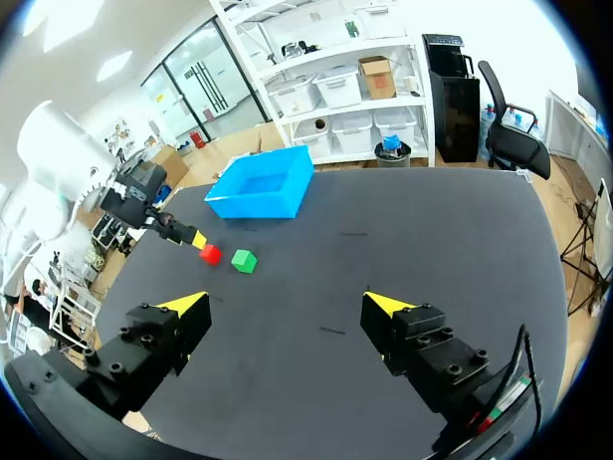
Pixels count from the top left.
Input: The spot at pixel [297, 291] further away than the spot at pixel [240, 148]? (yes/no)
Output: no
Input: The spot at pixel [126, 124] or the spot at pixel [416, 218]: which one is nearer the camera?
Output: the spot at pixel [416, 218]
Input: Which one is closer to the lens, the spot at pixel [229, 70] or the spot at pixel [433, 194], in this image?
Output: the spot at pixel [433, 194]
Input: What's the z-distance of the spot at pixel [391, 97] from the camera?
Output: 1.063 m
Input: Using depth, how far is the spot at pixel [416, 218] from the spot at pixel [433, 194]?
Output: 0.069 m
